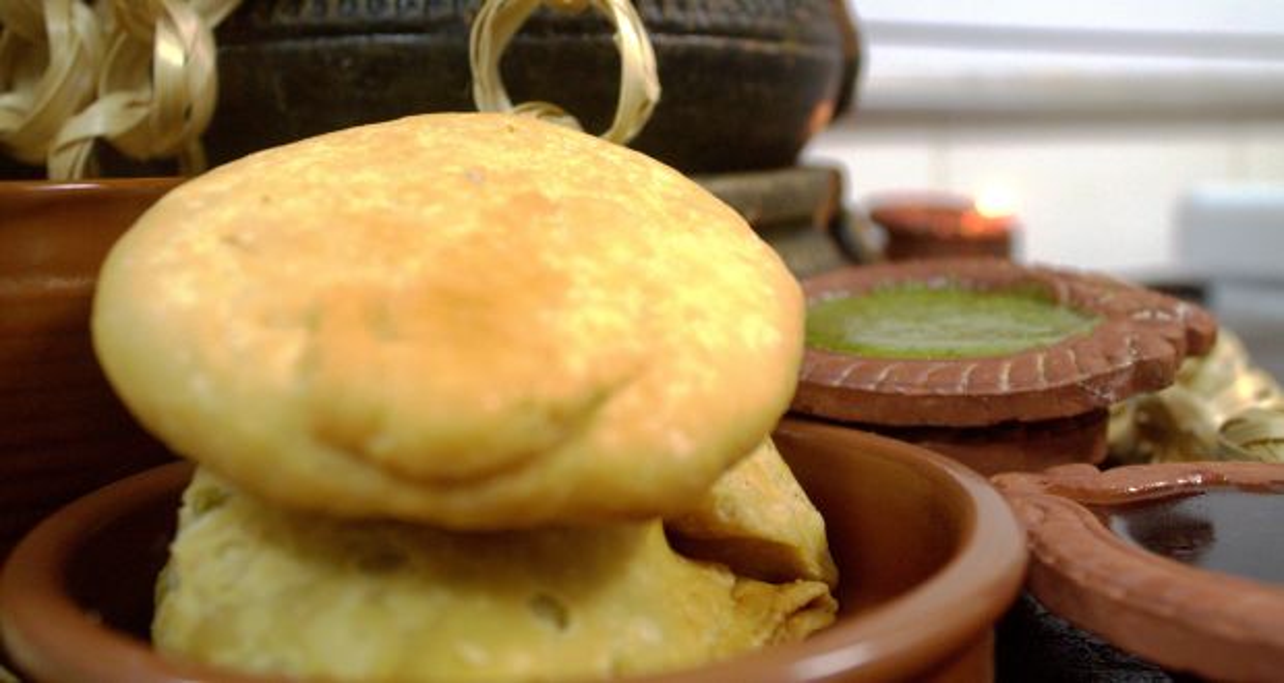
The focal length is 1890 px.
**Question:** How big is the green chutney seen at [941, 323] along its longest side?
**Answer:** 5.4 cm end to end.

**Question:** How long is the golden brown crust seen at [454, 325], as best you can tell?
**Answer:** close to 8.2 cm

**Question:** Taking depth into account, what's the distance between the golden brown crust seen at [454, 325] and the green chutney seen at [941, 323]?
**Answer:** ~15.5 cm

